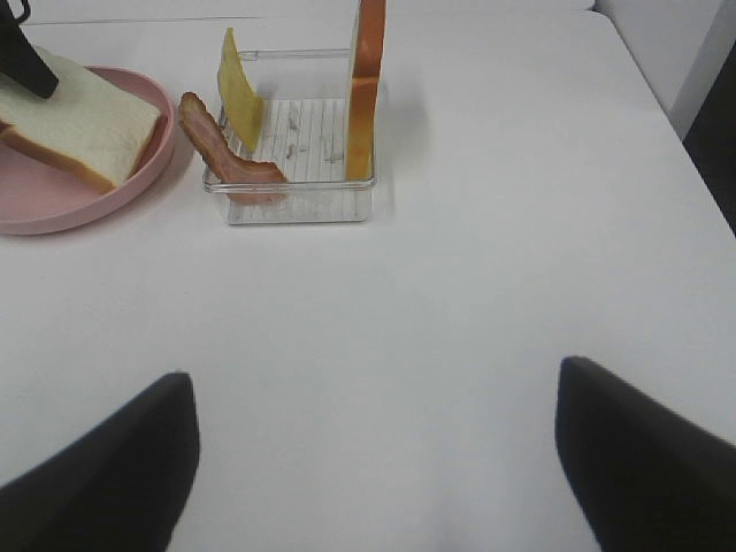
The distance between the lens and the surface at (202,151) is 17.3 in.
The range from the camera to the surface at (305,324) is 16.2 in.
Measured in 3D, the distance from the surface at (447,261) to the surface at (468,208) is 2.4 in.
Of the surface at (679,343) and the surface at (552,174), the lower depth value goes to the surface at (679,343).
From the surface at (209,132) to the surface at (552,174) it is 11.5 in.
